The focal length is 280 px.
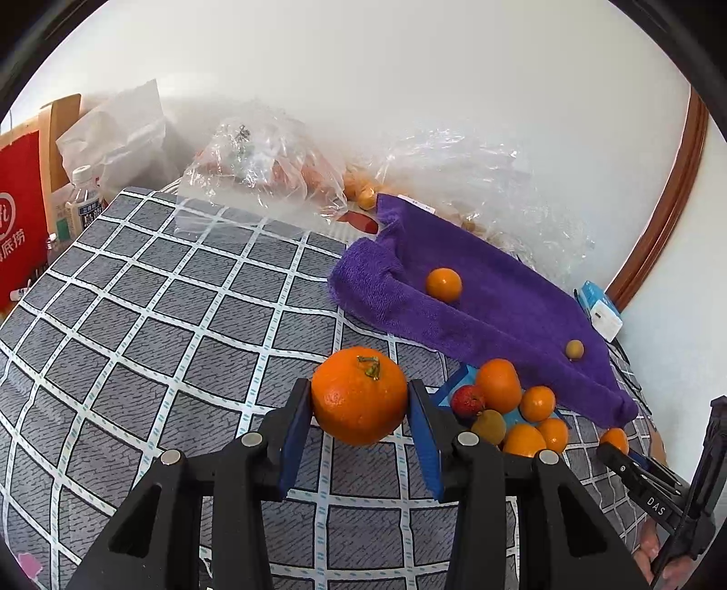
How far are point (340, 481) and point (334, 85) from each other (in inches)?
19.56

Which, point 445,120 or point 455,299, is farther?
point 445,120

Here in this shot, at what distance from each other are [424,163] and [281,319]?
0.341 metres

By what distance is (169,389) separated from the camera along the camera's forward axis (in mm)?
116

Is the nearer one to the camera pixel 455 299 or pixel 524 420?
pixel 524 420

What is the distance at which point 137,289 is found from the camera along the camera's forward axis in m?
0.147

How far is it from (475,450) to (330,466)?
0.078 metres

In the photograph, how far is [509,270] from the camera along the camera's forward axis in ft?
1.163

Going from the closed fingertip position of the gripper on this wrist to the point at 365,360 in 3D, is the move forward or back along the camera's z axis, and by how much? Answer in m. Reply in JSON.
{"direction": "back", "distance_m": 0.020}

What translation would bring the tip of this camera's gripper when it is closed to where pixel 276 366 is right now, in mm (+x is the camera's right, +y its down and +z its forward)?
(-47, -6, 21)

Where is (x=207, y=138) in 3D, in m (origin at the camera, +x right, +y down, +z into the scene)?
(-0.279, -0.325, 0.381)

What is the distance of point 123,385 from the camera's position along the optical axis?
0.338 ft

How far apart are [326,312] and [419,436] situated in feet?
0.384

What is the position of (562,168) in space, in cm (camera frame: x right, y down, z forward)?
(39.5, -28.6, 37.8)

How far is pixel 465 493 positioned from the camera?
5.6 centimetres

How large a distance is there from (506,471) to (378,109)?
477 mm

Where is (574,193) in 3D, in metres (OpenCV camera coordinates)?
(0.440, -0.250, 0.405)

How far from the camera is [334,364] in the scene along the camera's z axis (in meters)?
0.110

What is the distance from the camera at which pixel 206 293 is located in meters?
0.170

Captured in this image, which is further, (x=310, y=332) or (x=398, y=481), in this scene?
(x=310, y=332)

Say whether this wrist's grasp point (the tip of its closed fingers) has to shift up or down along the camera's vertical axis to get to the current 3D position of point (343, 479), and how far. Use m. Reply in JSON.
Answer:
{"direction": "down", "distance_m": 0.044}

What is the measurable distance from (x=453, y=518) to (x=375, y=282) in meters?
0.157

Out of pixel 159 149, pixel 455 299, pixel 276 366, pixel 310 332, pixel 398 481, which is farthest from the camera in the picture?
pixel 159 149

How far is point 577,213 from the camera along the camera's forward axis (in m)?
0.430

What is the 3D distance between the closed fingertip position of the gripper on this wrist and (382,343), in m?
0.070

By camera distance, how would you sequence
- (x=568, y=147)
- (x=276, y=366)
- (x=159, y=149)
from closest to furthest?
(x=276, y=366)
(x=159, y=149)
(x=568, y=147)

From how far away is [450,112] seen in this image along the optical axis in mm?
351
